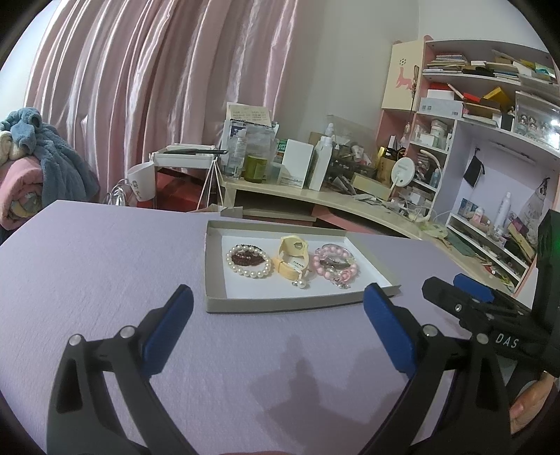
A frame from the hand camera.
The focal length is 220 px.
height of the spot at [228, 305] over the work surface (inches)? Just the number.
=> 0.7
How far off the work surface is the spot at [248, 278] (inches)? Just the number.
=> 0.0
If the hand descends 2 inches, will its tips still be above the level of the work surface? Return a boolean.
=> True
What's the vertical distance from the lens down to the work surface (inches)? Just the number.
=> 7.7
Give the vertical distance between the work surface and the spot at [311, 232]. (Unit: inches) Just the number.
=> 0.8
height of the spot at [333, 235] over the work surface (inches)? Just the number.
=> 0.8
